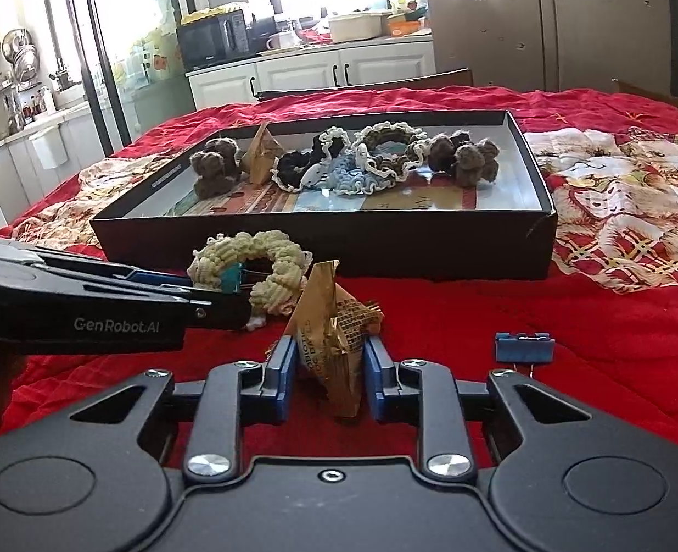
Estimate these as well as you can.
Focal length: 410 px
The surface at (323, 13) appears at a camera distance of 1.93 meters.
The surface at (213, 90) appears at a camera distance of 1.99 meters.
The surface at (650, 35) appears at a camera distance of 0.91 meters.
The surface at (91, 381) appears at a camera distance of 0.19 meters.
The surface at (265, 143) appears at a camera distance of 0.36 meters.
